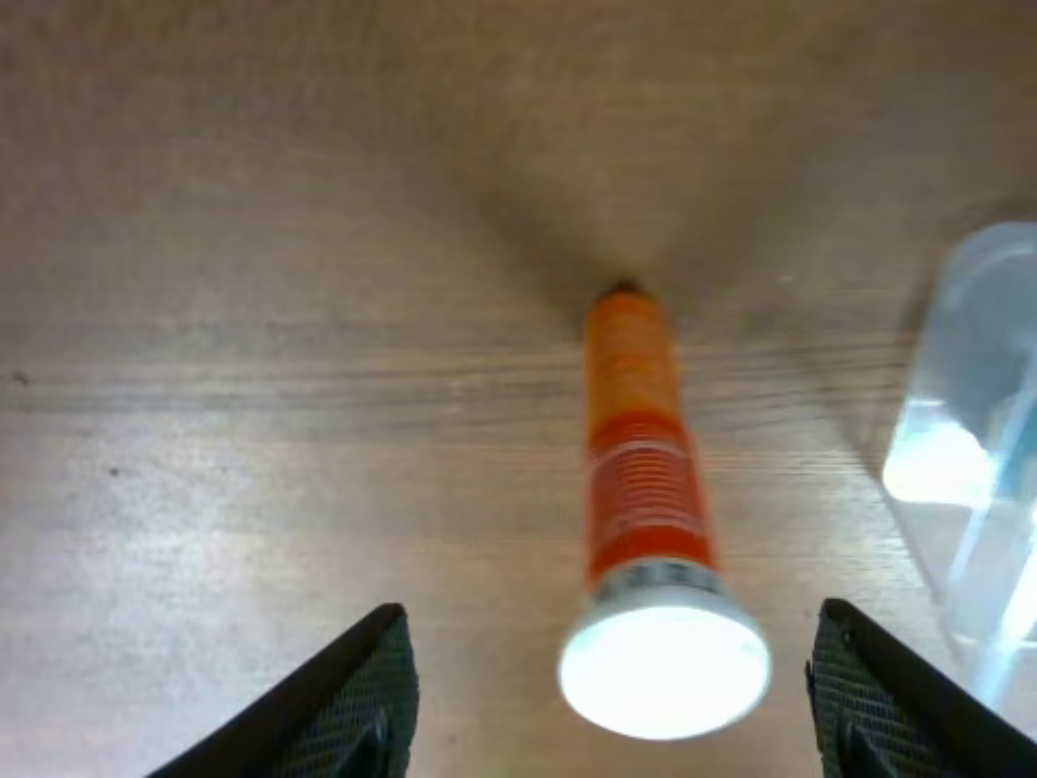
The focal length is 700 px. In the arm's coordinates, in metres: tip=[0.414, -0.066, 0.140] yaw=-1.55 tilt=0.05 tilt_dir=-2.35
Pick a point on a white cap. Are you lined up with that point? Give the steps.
White cap: pixel (664, 655)
Where the gripper would land: (604, 274)
Error right in the image ≈ 0.009 m
Error up in the image ≈ -0.019 m
Image right, in the arm's axes = (cos(yaw), sin(yaw)) = (cos(-1.55), sin(-1.55)) = (0.021, -1.000)
Image up, in the arm's axes = (-sin(yaw), cos(yaw)) = (1.000, 0.021)
Move = error right × image right + error up × image up = 0.009 × (0.021, -1.000) + (-0.019) × (1.000, 0.021) = (-0.019, -0.009) m
Goal = tip + move = (0.414, -0.066) + (-0.019, -0.009) = (0.395, -0.075) m
Distance to move = √((-0.019)² + (-0.009)²) = 0.021 m
Lined up (within 0.02 m)? 0.021 ≥ 0.02, so no
